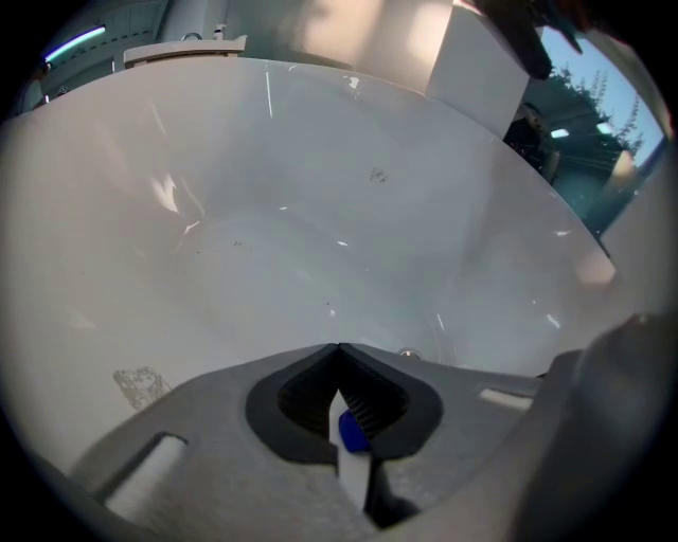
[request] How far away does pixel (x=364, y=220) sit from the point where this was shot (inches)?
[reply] roughly 16.0in
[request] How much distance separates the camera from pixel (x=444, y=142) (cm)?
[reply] roughly 24.5cm
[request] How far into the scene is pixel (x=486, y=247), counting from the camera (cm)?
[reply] roughly 28.1cm
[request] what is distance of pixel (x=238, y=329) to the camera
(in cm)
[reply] roughly 29.9cm
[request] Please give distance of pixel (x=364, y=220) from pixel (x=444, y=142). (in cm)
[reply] roughly 26.1cm
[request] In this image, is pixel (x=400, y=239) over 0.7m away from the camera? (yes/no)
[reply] no
